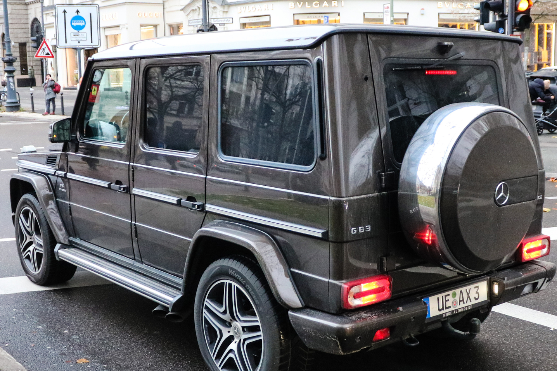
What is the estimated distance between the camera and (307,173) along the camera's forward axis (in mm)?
3635

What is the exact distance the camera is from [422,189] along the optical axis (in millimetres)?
3479

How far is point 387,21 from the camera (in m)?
39.3

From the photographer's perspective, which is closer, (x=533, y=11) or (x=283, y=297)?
(x=283, y=297)

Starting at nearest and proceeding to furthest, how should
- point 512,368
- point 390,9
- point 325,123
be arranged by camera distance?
point 325,123
point 512,368
point 390,9

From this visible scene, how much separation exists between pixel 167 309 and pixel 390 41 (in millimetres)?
2352

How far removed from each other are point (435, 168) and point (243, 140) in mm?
1099

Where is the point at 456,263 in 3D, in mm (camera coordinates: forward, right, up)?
(3637, 859, -378)

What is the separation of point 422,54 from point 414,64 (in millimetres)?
85

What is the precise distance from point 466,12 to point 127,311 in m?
38.2

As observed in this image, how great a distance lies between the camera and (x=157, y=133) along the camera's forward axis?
4.73m

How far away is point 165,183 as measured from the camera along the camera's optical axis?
4610mm

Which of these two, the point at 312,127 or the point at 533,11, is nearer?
the point at 312,127

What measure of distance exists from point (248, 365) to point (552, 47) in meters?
44.1

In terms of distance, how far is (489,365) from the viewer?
4.53 metres

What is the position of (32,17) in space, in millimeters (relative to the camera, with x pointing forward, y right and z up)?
(60753, -19658, 13442)

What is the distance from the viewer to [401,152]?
3.73m

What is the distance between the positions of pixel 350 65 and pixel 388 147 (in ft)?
1.44

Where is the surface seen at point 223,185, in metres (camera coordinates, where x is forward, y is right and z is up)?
(4.13, -0.30, 0.00)

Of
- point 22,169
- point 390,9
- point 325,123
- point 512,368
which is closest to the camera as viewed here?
point 325,123

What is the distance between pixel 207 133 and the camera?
430 cm

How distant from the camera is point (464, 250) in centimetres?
361

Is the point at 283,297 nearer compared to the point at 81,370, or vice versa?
the point at 283,297
